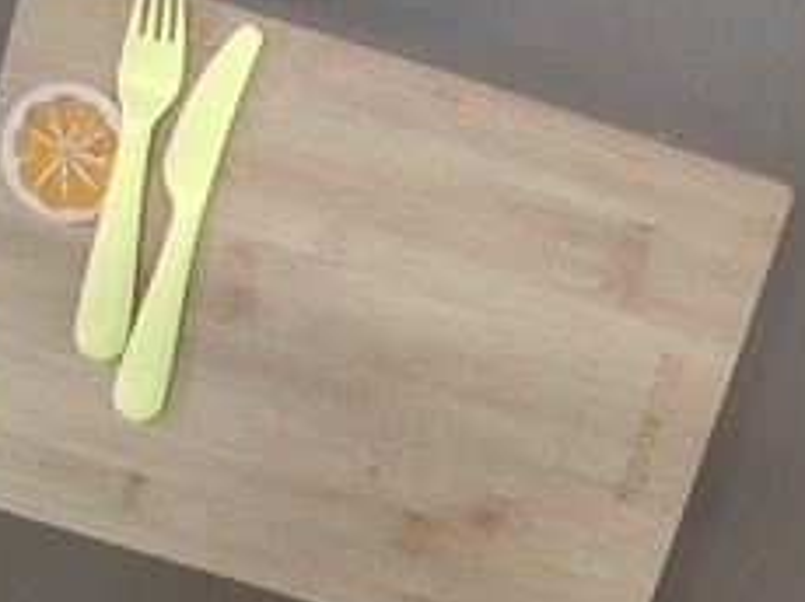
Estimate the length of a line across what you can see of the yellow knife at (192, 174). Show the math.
True span ≈ 16.9 cm
Edge pixels: (127, 418), (231, 32)
Span in the image = √((231 - 127)² + (418 - 32)²) = 400 px
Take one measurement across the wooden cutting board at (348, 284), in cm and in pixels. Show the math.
True span ≈ 23.8 cm
Edge pixels: (256, 587), (415, 64)
Span in the image = √((415 - 256)² + (587 - 64)²) = 547 px
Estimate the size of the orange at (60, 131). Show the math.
True span ≈ 5.7 cm
Edge pixels: (40, 216), (73, 83)
Span in the image = √((73 - 40)² + (216 - 83)²) = 137 px
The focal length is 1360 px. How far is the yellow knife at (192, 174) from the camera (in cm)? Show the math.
Distance = focal length × true span / span in the image = 1360 × 16.9 / 400 = 57.5 cm
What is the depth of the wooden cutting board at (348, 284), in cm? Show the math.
Distance = focal length × true span / span in the image = 1360 × 23.8 / 547 = 59.2 cm
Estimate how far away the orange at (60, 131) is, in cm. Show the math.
Distance = focal length × true span / span in the image = 1360 × 5.7 / 137 = 56.6 cm
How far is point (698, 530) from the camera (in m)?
0.613
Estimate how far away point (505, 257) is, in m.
0.574
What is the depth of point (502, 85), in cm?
57.7
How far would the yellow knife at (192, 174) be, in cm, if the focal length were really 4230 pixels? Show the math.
Distance = focal length × true span / span in the image = 4230 × 16.9 / 400 = 178.7 cm
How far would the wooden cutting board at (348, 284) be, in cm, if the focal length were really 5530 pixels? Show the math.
Distance = focal length × true span / span in the image = 5530 × 23.8 / 547 = 240.6 cm
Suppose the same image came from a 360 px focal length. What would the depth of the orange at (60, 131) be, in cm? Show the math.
Distance = focal length × true span / span in the image = 360 × 5.7 / 137 = 15.0 cm
